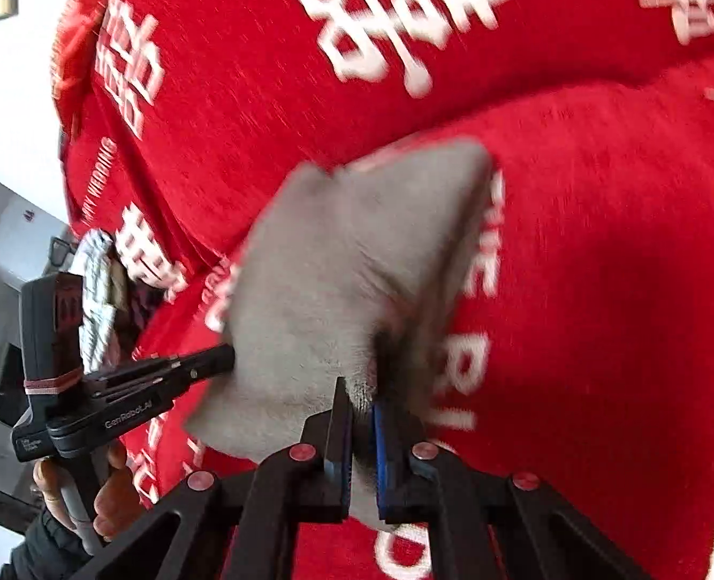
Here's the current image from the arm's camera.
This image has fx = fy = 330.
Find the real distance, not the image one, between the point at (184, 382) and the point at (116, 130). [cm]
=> ~58.1 cm.
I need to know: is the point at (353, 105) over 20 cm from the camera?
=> Yes.
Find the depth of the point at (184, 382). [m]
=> ~0.185 m.
